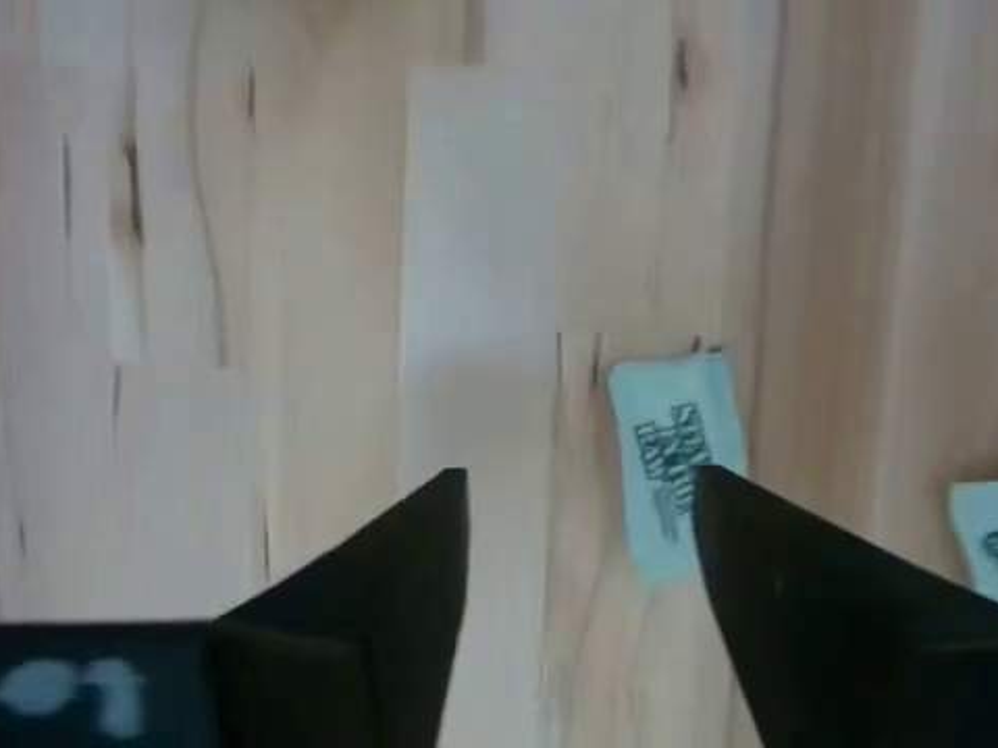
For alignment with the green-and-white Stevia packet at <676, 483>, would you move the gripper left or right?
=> right
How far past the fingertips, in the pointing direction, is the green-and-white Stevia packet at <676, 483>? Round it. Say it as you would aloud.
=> six centimetres
